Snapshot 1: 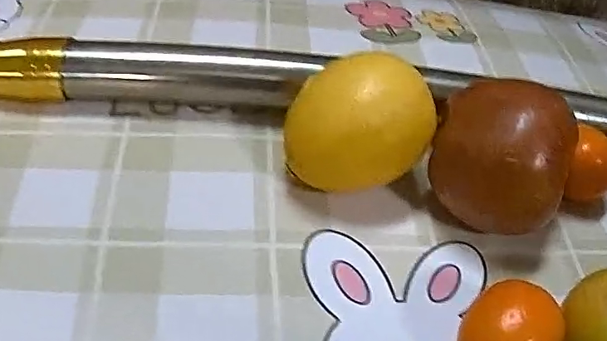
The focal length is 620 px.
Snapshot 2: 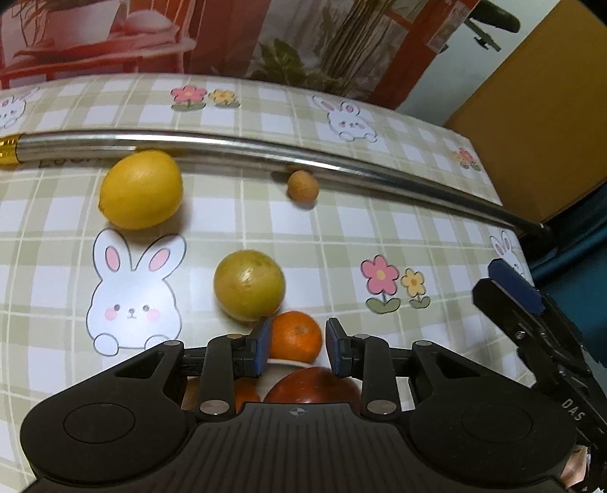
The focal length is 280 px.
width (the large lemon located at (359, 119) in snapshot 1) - 59 millimetres
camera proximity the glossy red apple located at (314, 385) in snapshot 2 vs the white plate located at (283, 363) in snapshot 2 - The glossy red apple
